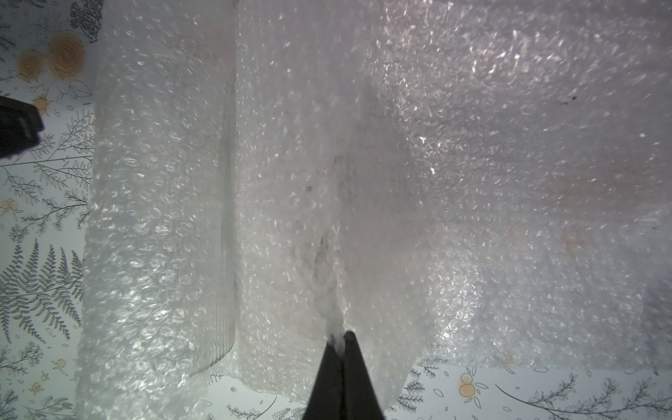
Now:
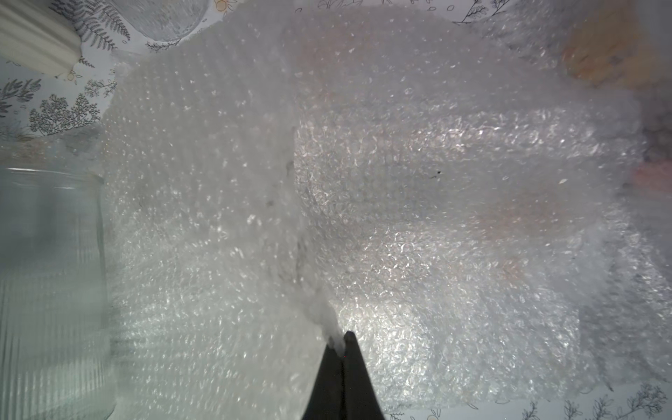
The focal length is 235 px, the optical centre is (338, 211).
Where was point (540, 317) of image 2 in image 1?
[603, 284]
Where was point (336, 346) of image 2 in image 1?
on the gripper
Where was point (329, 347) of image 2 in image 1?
on the gripper
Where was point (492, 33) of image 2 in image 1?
out of view
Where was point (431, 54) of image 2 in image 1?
out of view
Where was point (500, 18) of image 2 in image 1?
out of view
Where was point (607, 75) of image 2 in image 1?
out of view
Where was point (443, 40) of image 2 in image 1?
out of view
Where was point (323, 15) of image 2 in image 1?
out of view
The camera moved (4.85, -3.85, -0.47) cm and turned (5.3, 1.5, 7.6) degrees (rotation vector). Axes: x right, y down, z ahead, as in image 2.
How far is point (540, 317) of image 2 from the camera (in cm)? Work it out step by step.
Same point in image 1: (603, 284)
Lens distortion: small, but non-square pixels can throw off triangulation
Depth by eye ≈ 19.9 cm
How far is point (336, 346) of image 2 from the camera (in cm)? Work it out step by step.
Same point in image 1: it moves with the camera, so can't triangulate
Depth by eye ≈ 8.5 cm
